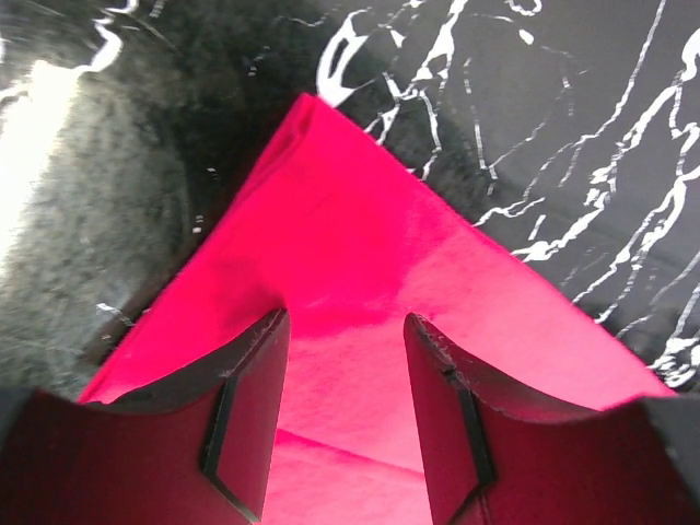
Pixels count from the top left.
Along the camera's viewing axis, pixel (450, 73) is 13.5 centimetres out.
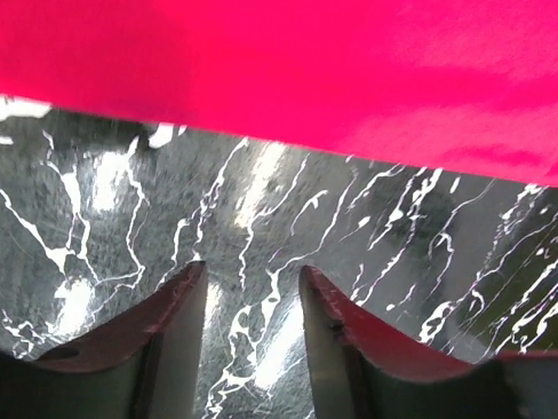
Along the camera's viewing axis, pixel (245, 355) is 26.6 centimetres out.
